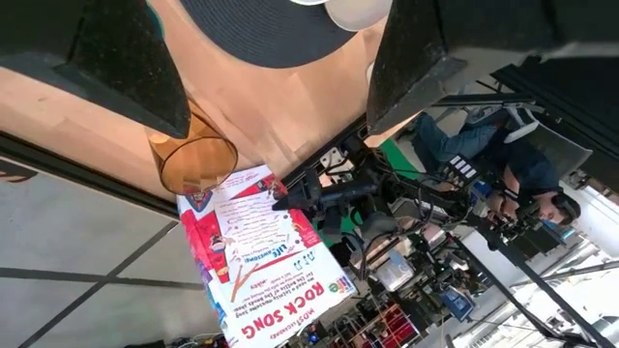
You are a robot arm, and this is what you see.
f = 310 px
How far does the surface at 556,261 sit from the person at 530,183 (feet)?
9.5
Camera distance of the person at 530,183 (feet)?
6.9
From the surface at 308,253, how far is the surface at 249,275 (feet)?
0.4
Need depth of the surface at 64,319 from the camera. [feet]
6.9
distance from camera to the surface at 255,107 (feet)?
1.8
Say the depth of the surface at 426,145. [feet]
8.1
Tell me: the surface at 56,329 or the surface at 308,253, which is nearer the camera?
surface at 308,253
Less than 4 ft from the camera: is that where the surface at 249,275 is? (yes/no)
Yes.
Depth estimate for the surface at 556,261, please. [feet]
13.5
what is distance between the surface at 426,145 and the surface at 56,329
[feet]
9.7
